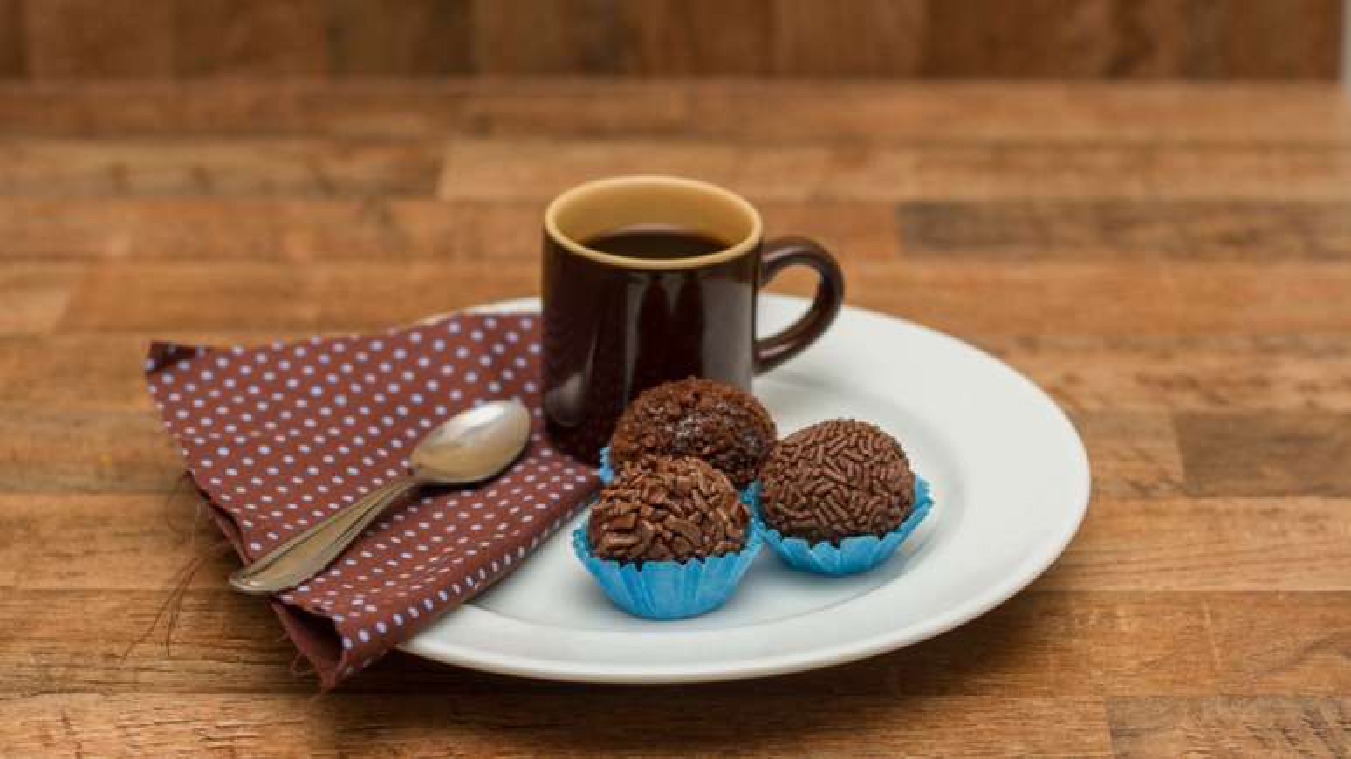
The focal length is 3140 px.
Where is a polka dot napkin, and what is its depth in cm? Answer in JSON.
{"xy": [355, 447], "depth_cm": 82.6}
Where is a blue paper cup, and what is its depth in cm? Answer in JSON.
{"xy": [669, 580], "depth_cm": 74.2}
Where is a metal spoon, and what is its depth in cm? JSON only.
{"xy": [430, 464], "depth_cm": 80.8}
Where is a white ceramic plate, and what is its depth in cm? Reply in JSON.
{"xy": [817, 616], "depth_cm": 74.6}
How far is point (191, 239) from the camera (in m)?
1.00
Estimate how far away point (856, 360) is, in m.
0.88
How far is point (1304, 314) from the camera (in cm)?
95.9
